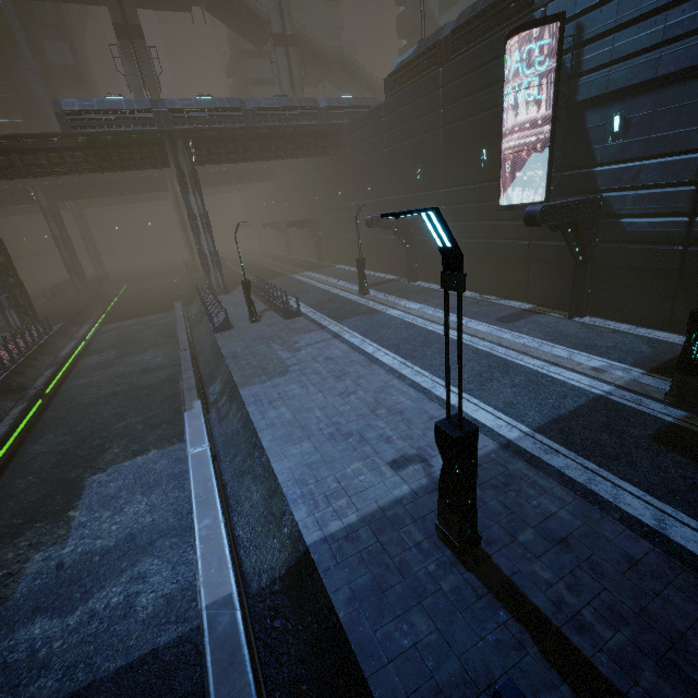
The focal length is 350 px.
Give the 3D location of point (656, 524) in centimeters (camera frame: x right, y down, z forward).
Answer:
(538, 307, 612)

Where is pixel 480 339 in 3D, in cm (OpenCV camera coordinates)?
(547, -39, 1453)

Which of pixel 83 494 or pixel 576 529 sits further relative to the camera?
pixel 83 494

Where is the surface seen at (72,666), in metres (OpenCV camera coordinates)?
(-4.88, 5.62, 6.16)

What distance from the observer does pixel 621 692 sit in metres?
4.21

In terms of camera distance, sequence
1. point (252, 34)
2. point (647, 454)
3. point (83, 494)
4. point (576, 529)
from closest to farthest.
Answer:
point (576, 529), point (647, 454), point (83, 494), point (252, 34)

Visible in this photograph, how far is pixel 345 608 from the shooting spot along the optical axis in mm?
5473

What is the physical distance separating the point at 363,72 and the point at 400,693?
171 ft

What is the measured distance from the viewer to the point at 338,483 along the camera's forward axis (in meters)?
7.95

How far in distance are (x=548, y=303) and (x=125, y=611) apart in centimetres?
1892

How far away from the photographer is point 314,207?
40281 millimetres

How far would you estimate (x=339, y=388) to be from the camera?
475 inches

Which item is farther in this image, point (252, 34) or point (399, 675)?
point (252, 34)

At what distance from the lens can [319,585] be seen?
6.05 m

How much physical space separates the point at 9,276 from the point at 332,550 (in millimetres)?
30996

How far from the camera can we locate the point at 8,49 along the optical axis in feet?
120

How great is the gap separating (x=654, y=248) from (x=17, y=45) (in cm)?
5924

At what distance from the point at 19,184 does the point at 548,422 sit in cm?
5152

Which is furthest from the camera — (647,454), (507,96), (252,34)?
(252,34)

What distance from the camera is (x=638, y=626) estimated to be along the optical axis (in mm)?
4785

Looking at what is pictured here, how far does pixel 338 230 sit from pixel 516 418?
29.9 metres

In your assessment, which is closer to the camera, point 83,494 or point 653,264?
point 83,494

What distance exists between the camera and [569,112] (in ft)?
45.7
